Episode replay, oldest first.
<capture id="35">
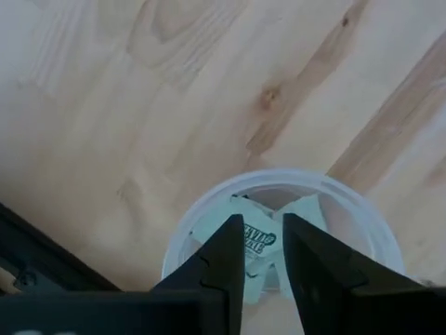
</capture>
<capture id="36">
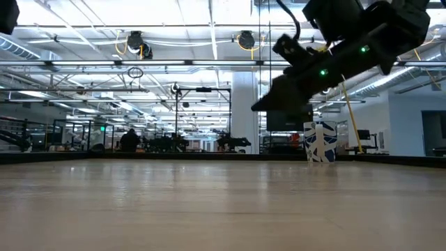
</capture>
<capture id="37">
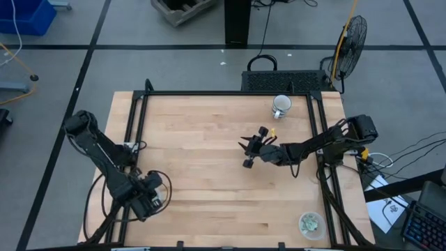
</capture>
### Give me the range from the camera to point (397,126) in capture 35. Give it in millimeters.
approximately 163 mm

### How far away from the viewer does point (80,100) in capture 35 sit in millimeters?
approximately 179 mm

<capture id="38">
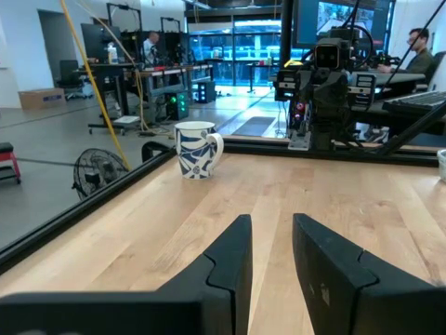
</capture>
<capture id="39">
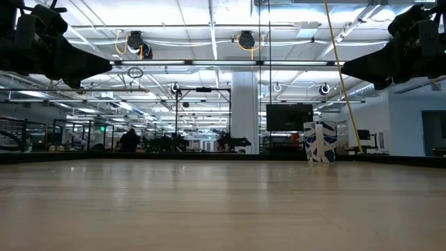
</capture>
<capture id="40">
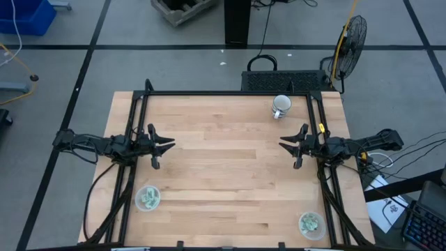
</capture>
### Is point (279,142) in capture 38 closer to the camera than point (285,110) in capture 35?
no

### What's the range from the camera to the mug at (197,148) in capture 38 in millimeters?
approximately 601 mm

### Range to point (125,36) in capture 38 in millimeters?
approximately 3809 mm

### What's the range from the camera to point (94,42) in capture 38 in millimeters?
approximately 3907 mm

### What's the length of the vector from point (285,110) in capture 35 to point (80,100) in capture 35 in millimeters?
approximately 120 mm

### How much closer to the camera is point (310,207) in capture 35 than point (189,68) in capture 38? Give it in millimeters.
4274 mm

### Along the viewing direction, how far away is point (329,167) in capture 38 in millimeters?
approximately 675 mm

